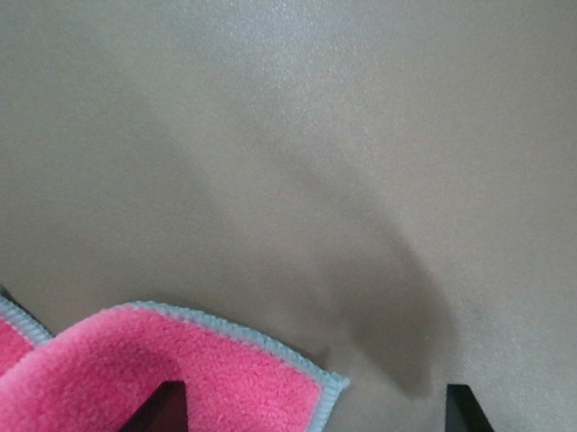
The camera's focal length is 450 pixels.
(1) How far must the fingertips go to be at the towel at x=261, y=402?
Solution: Approximately 22 millimeters.
